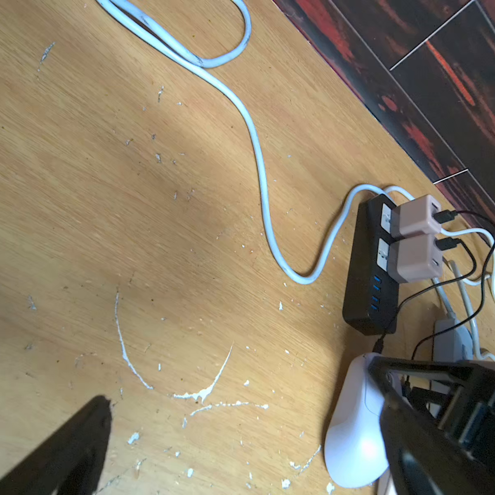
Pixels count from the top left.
Q: Quick one: lateral offset from the jaws to the black power strip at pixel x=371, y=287, in centimeters? Return JSON. Use signs: + is right.
A: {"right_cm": 13.7}
Q: How far forward, along the gripper's axis, is the black power strip from the tips of the jaws, in centimeters? Return JSON.
A: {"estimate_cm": 18.0}
